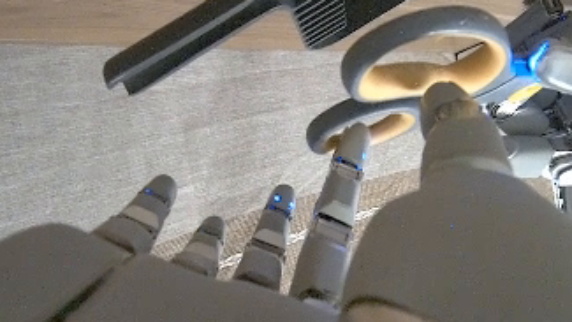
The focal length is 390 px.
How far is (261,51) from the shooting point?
0.627 m

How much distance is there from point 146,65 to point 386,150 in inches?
21.42

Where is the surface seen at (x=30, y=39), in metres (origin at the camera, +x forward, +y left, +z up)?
(0.464, 0.283, 0.123)

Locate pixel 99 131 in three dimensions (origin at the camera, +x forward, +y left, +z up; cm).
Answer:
(50.0, 22.8, 3.2)

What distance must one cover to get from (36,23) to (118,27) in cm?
7.9

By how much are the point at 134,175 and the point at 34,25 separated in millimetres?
180

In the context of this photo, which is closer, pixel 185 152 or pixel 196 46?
pixel 196 46

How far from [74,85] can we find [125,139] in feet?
0.263

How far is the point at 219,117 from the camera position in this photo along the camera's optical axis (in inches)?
22.82

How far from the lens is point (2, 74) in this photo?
459 mm

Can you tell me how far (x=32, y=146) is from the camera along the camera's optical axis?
1.523ft

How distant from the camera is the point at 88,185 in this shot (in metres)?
0.487

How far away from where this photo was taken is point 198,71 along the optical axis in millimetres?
574

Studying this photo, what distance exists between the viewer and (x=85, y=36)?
0.478 meters

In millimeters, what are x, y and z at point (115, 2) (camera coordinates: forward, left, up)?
(415, 170, 145)

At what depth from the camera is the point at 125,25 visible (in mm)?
469

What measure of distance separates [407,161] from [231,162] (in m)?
0.352

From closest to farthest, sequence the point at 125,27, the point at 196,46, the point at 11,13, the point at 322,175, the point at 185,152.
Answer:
the point at 196,46 < the point at 11,13 < the point at 125,27 < the point at 185,152 < the point at 322,175

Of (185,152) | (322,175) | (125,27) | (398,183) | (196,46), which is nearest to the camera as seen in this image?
(196,46)

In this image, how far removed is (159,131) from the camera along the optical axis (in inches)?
21.10

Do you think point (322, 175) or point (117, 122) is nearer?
point (117, 122)

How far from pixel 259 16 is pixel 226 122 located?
0.332 metres

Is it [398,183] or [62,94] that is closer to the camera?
[62,94]
